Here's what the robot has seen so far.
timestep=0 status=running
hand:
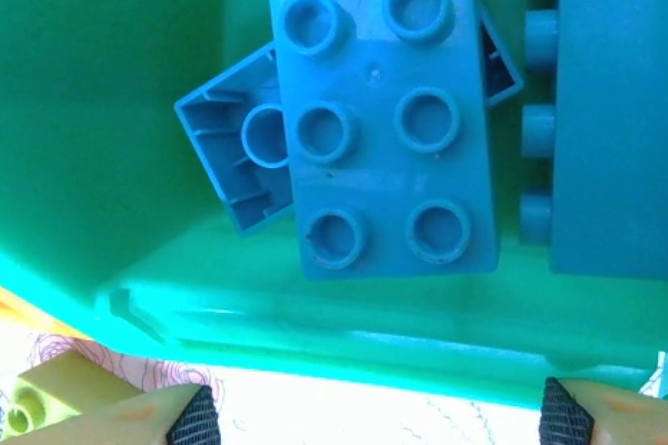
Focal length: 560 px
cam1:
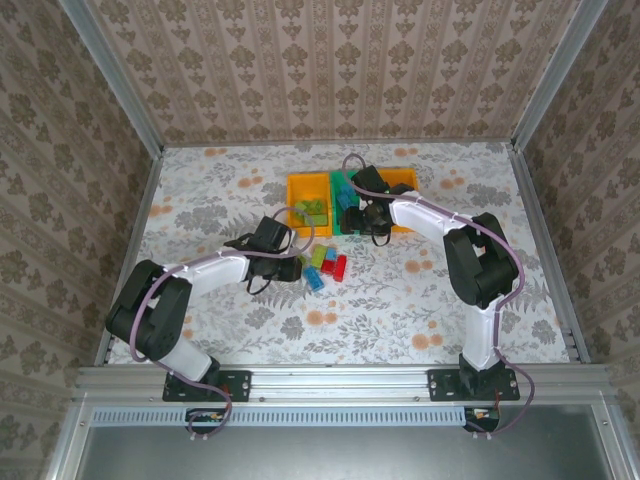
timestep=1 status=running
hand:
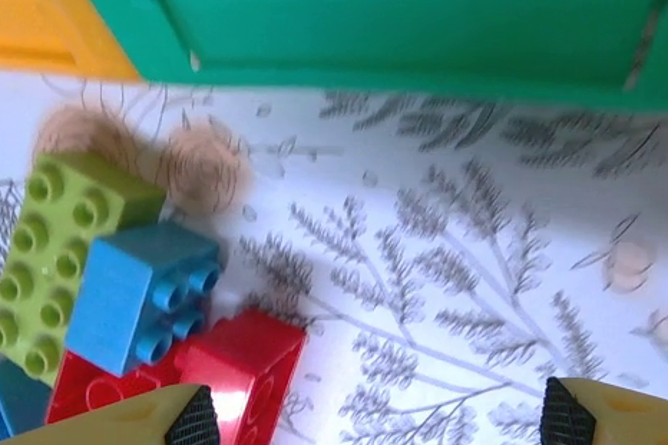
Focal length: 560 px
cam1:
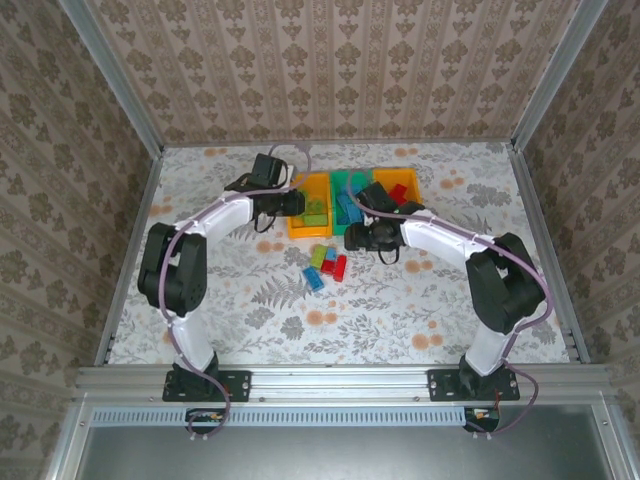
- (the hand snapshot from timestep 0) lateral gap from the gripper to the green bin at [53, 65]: left by 51 mm
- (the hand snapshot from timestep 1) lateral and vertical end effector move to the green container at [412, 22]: right by 6 mm / up by 56 mm
